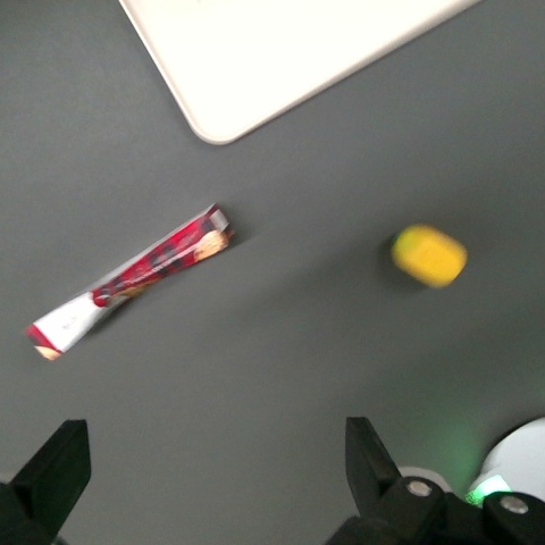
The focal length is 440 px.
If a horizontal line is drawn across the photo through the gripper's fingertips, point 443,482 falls below it.
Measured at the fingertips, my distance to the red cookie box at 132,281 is 31.3 cm.
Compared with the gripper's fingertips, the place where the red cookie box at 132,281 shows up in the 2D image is higher.
